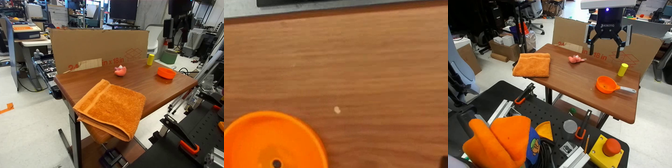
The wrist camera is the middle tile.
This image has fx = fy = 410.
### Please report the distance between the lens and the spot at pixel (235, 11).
Approximately 106.3 cm

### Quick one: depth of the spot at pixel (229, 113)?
Approximately 32.7 cm

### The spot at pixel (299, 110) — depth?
Approximately 32.7 cm

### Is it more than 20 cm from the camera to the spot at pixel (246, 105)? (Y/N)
Y

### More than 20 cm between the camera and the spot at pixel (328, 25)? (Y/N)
Y

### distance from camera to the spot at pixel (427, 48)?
Approximately 32.6 cm

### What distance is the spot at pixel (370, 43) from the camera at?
Approximately 32.6 cm

